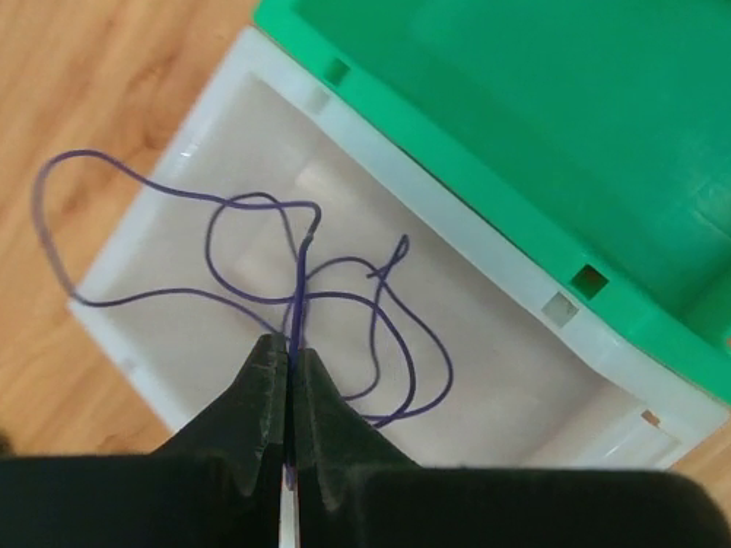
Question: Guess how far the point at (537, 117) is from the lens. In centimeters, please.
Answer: Roughly 24 cm from the viewpoint.

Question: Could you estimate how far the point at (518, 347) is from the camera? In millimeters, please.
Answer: I'd estimate 244 mm.

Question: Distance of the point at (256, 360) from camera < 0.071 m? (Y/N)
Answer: N

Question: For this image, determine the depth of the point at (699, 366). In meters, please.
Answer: Looks like 0.17 m.

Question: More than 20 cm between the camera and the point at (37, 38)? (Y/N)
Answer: Y

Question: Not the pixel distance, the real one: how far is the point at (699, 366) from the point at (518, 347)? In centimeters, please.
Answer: approx 8 cm

